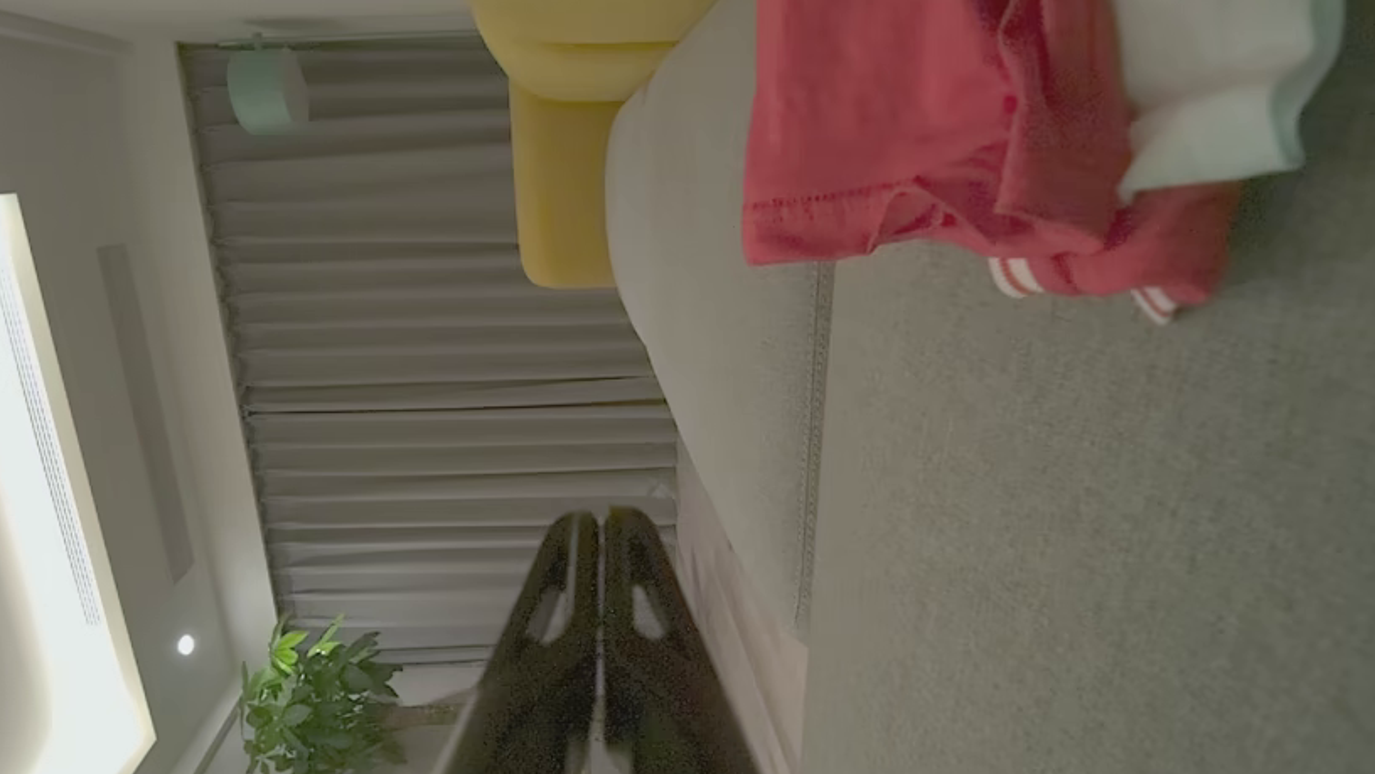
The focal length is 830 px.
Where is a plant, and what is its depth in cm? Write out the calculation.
Position in the image: (317, 697)
Endpoints: (247, 769), (381, 661)
Span in pixels = sqrt((381 - 247)^2 + (769 - 661)^2) = 172 px
Actual span: about 72.1 cm
Depth = focal length * actual span / span in pixels = 830 * 72.1 / 172 = 347.9 cm
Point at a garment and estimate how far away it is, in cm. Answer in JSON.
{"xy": [939, 120], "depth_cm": 17.7}
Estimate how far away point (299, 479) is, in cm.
398.8
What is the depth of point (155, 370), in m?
3.658
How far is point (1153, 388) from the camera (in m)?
0.163
